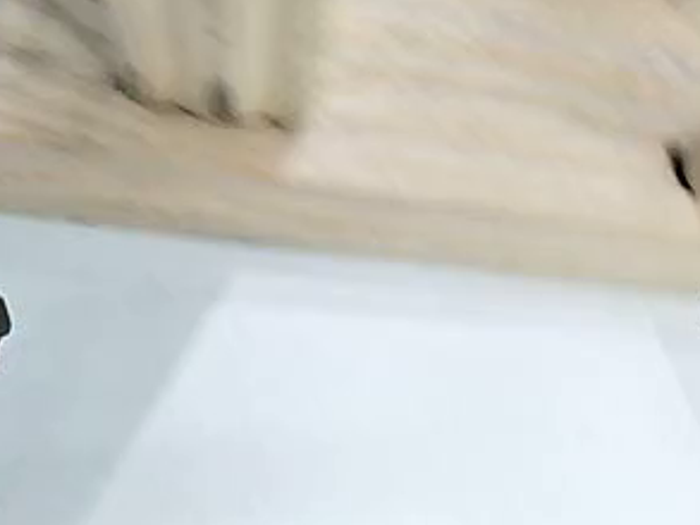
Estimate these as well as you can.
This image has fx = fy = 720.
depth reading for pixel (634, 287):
20.0 cm
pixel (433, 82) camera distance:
17.4 cm
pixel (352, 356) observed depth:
16.3 cm
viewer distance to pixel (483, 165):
16.7 cm
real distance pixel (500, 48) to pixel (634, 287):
7.5 cm
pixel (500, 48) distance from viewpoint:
18.8 cm
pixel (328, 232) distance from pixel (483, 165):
3.9 cm
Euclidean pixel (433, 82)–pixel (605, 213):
5.2 cm
